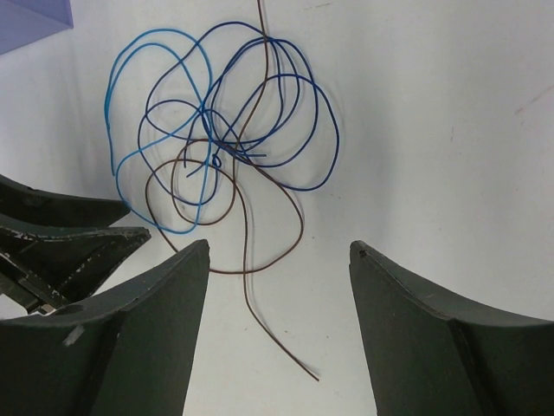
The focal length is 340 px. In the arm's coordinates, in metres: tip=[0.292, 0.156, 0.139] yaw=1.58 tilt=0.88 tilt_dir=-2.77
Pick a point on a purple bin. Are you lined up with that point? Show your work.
Purple bin: pixel (28, 21)
Going straight down, the gripper lands at: (343, 219)
Gap right in the picture ≈ -0.286 m
Gap up in the picture ≈ 0.181 m
Picture right, in the arm's axes = (cos(yaw), sin(yaw)) = (cos(1.58), sin(1.58)) = (-0.009, 1.000)
Picture up, in the arm's axes = (-sin(yaw), cos(yaw)) = (-1.000, -0.009)
Move = gap right × picture right + gap up × picture up = -0.286 × (-0.009, 1.000) + 0.181 × (-1.000, -0.009) = (-0.178, -0.288) m
Target = tip + move = (0.292, 0.156) + (-0.178, -0.288) = (0.114, -0.132) m
Distance to move = √((-0.178)² + (-0.288)²) = 0.339 m
Lined up (within 0.02 m)? 0.339 ≥ 0.02, so no
